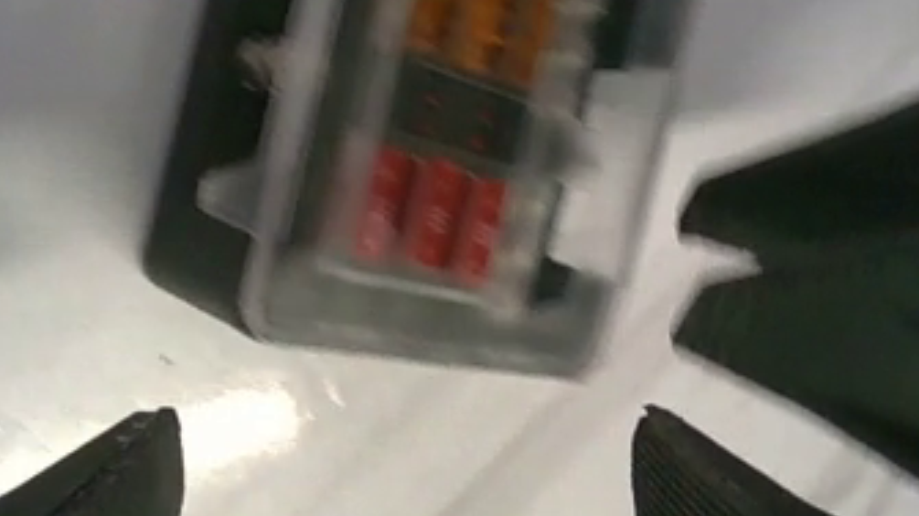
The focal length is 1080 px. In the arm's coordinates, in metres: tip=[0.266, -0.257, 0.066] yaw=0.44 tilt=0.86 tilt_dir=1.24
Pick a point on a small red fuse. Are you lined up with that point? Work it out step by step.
Small red fuse: at (390, 179)
Where the gripper would land if it went straight down: (162, 314)
Error right in the picture ≈ 0.026 m
Error up in the picture ≈ 0.027 m
Picture right, in the arm's axes = (cos(yaw), sin(yaw)) = (cos(0.44), sin(0.44)) = (0.905, 0.426)
Picture up, in the arm's axes = (-sin(yaw), cos(yaw)) = (-0.426, 0.905)
Move = error right × picture right + error up × picture up = 0.026 × (0.905, 0.426) + 0.027 × (-0.426, 0.905) = (0.012, 0.036) m
Target = tip + move = (0.266, -0.257) + (0.012, 0.036) = (0.278, -0.221) m
Length of the move = √(0.012² + 0.036²) = 0.038 m
Lined up (within 0.02 m)? 0.038 ≥ 0.02, so no
